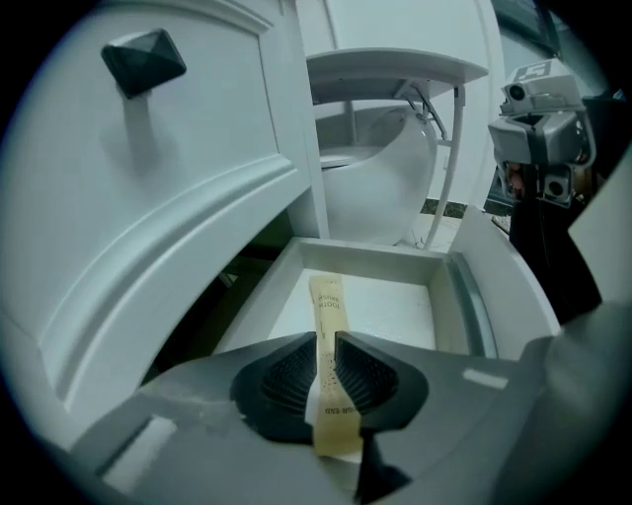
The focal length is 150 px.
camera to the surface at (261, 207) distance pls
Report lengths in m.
Looks like 0.099 metres.

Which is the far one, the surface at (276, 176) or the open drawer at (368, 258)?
The open drawer at (368, 258) is the more distant one.

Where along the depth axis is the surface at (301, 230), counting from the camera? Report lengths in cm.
Somewhere near 24.0 centimetres.

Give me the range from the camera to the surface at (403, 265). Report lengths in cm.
Its depth is about 19.6 centimetres.

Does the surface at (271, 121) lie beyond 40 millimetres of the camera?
Yes.

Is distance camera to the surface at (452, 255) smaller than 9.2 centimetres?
No.

